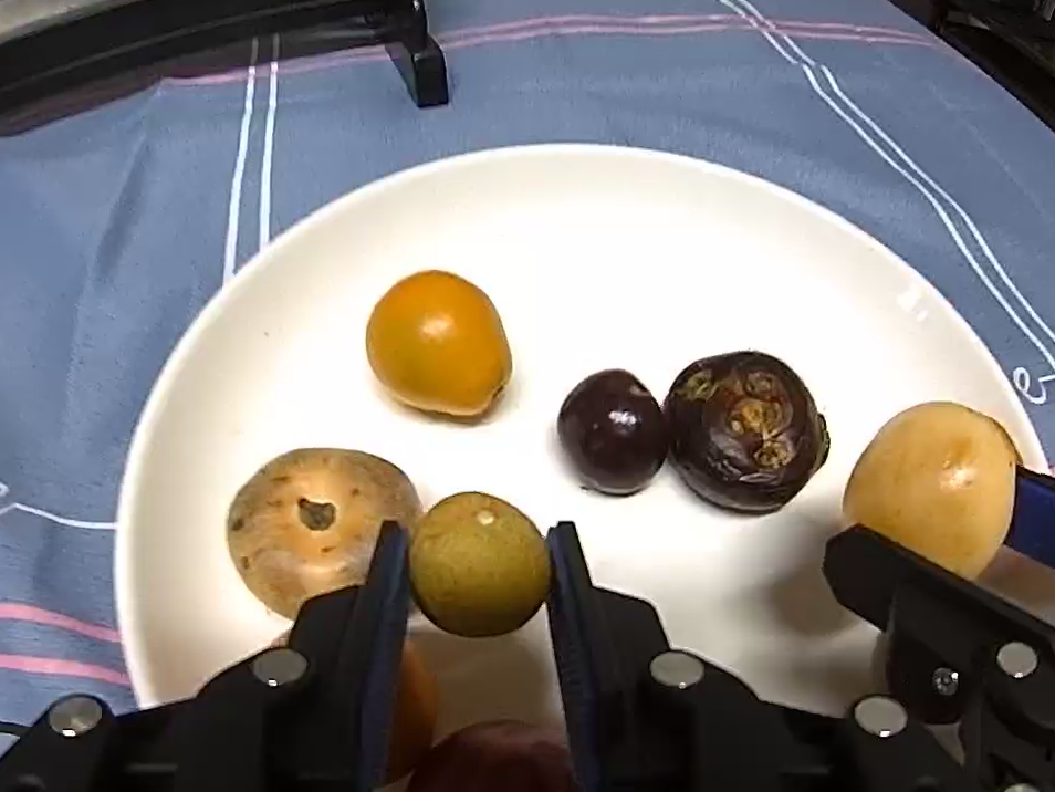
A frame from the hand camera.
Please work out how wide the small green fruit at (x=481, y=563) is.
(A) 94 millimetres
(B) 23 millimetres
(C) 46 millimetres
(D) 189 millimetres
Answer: B
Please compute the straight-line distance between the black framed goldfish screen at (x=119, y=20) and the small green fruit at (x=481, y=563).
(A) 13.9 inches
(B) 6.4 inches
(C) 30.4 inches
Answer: A
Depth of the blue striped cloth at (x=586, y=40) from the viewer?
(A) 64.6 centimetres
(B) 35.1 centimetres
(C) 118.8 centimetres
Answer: B
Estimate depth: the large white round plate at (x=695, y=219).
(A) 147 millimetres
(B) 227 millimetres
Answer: B
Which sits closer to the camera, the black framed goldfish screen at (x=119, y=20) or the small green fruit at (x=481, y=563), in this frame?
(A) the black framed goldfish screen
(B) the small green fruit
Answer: B
